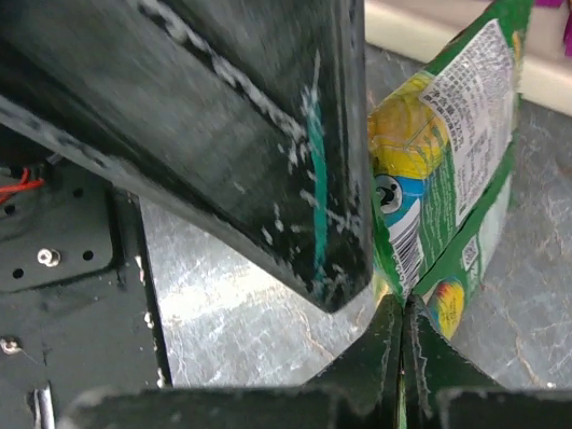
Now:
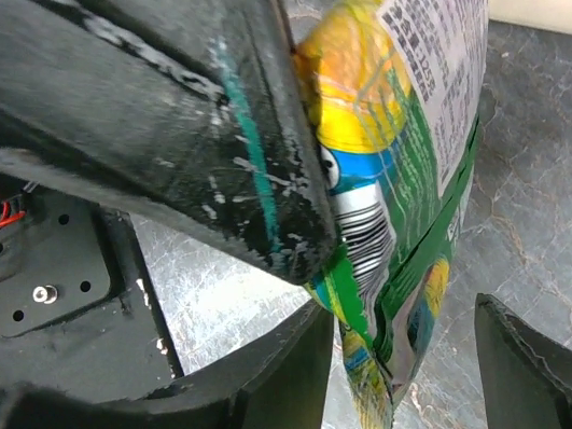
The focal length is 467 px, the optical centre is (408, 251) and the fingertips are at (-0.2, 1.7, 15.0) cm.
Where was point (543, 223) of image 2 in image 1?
[503, 258]
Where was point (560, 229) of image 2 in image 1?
[517, 264]
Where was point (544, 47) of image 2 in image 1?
[522, 113]
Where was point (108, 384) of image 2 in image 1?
[92, 348]
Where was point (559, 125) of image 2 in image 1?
[526, 178]
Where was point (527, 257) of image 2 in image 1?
[486, 284]
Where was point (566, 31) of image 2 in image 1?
[541, 103]
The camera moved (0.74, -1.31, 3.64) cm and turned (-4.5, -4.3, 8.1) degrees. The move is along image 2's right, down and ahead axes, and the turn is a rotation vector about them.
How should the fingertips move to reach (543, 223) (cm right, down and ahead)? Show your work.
Same point in image 1: (503, 258)
Lens distortion: small
Without the rotation = (503, 258) rotated by (4.5, 4.3, -8.1) degrees = (538, 205)
Shift in y = 205 − 223 = -18 px
Pixels from centre = 205 − 251 = -46 px
Depth = (focal length × move down − pixels from centre × move ahead) ÷ shift = (467 × (-1.31) − (-46) × 3.64) ÷ (-18) = (-611.77 − (-167.44)) ÷ (-18) = -444.33 ÷ (-18) = 24.7 cm
Right of the camera = (x − centre x) × depth ÷ focal length = (543 − 408) × 24.7 ÷ 467 = 7.1 cm
Down from the camera = (y − centre y) × depth ÷ focal length = (223 − 251) × 24.7 ÷ 467 = -1.5 cm
Offset = (right, down, depth) − fingertips = (7.1, -1.5, 24.7) − (-0.2, 1.7, 15.0) = (7.3, -3.2, 9.7) cm
Between the fingers? no
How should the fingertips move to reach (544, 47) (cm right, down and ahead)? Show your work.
Same point in image 1: (522, 113)
Lens distortion: small
Without the rotation = (522, 113) rotated by (4.5, 4.3, -8.1) degrees = (539, 51)
Shift in x = 539 − 544 = -5 px, too small to triangulate
Depth by eye ≈ 25.5 cm
Right of the camera = (x − centre x) × depth ÷ focal length = (544 − 408) × 25.5 ÷ 467 = 7.4 cm
Down from the camera = (y − centre y) × depth ÷ focal length = (47 − 251) × 25.5 ÷ 467 = -11.1 cm
Offset = (right, down, depth) − fingertips = (7.4, -11.1, 25.5) − (-0.2, 1.7, 15.0) = (7.6, -12.8, 10.5) cm
Between the fingers? no
